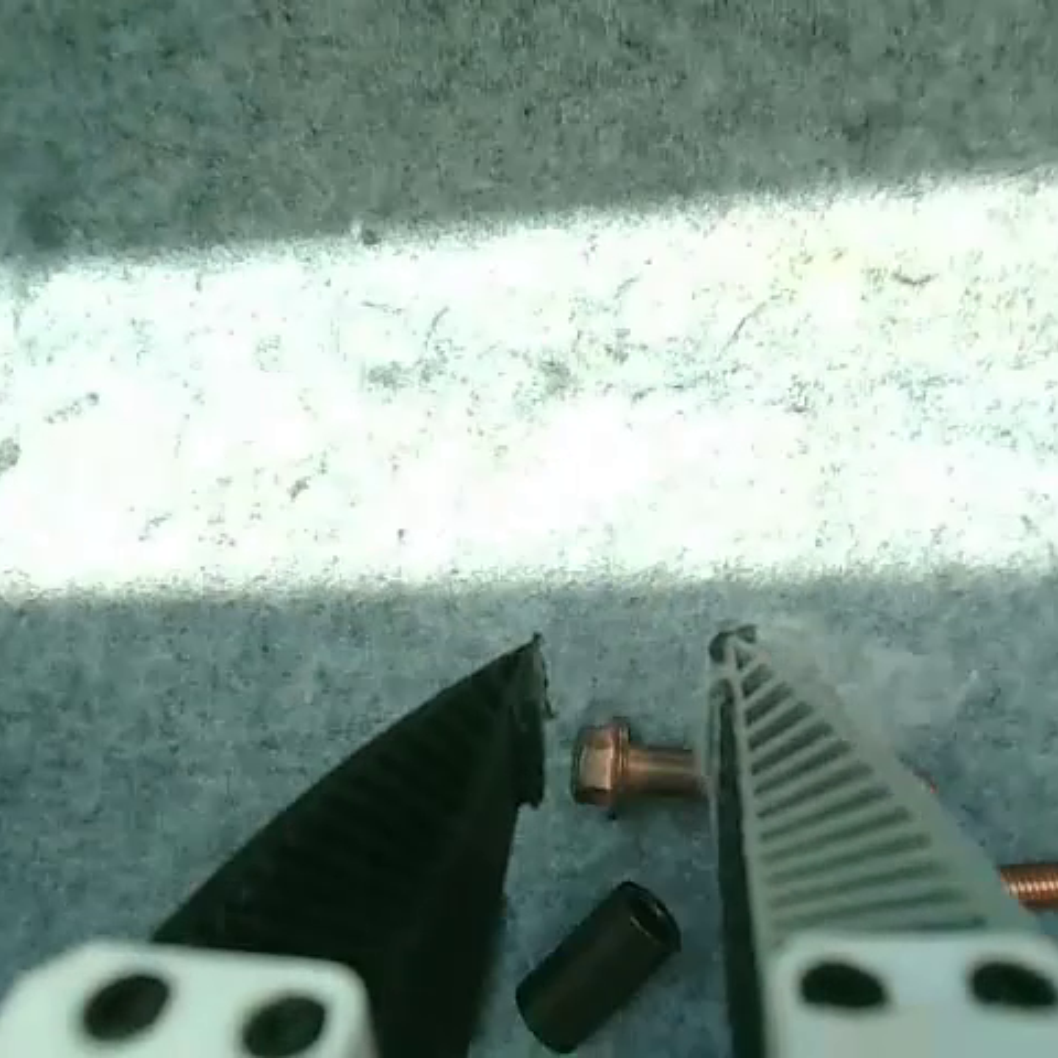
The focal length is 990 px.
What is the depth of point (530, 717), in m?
0.127
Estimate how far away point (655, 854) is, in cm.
21.3
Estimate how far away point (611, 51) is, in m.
0.188
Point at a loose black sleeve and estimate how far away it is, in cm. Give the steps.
Location: (600, 962)
Edges: (566, 937), (629, 999)
Apparent span = √((629 − 566)² + (999 − 937)²) = 88 px
Actual span ≈ 1.7 cm
Distance from the camera = focal length × actual span / apparent span = 990 × 1.7 / 88 = 19.1 cm
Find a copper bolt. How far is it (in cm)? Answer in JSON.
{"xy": [627, 763], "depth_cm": 20.6}
